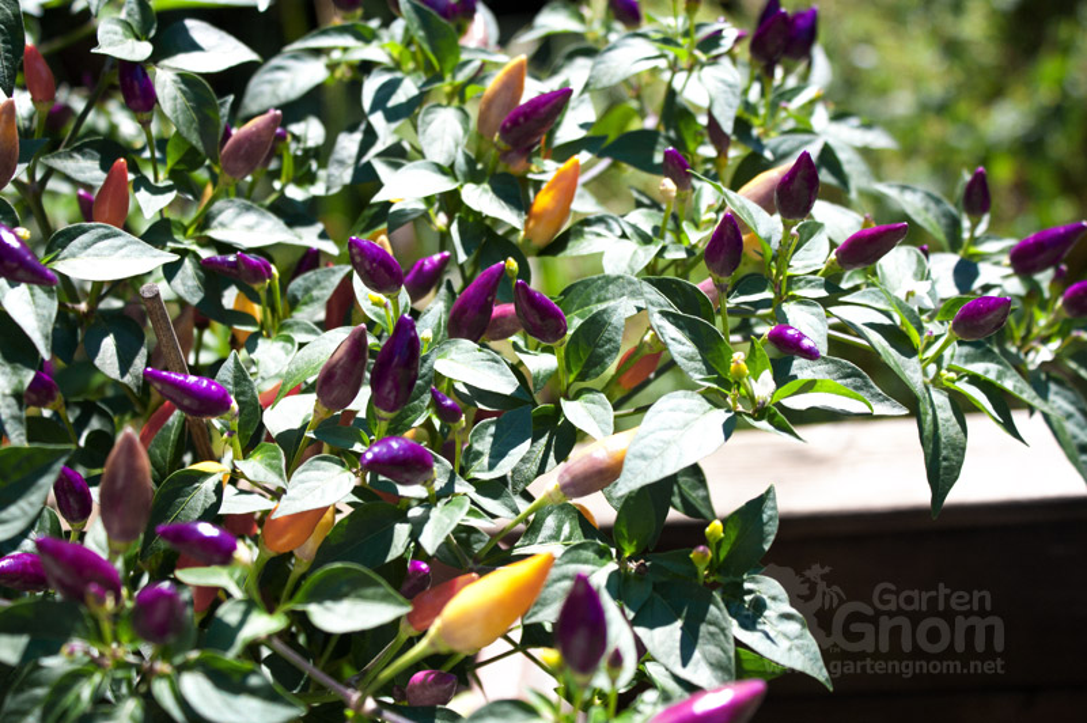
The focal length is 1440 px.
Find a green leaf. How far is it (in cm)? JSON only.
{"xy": [103, 253], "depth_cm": 43.7}
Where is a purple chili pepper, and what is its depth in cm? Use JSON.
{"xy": [582, 628], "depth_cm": 35.9}
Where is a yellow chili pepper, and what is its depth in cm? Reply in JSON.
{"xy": [491, 605], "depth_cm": 38.5}
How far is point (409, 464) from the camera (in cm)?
39.7
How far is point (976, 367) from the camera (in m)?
0.462
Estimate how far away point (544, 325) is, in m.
0.438
